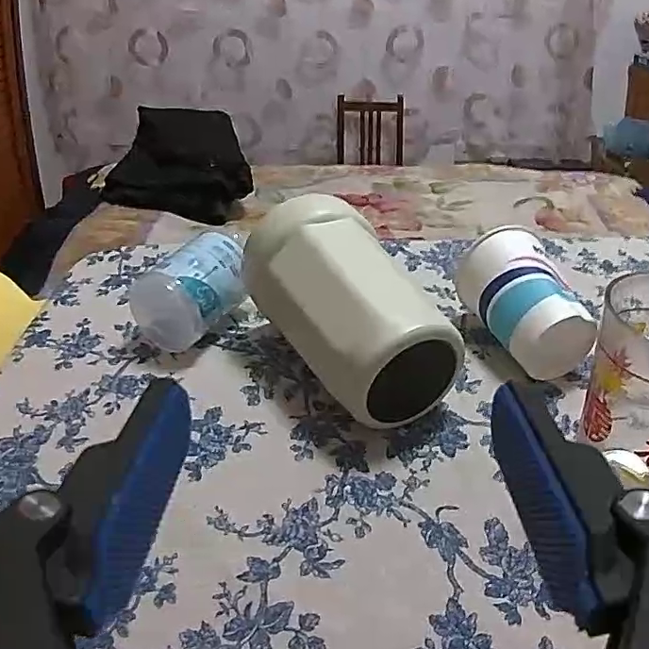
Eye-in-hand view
[request] Looking at this photo, what's the depth of the plastic bottle at (193, 288)?
[reply] 13.4 inches
[request] how wide would u say the paper cup at (507, 279) is
[reply] 2.1 inches
[request] Based on this photo, what's the distance between the plastic bottle at (193, 288) and the paper cup at (507, 279)?
[reply] 7.4 inches
[request] i need the depth for the paper cup at (507, 279)
[reply] 13.3 inches
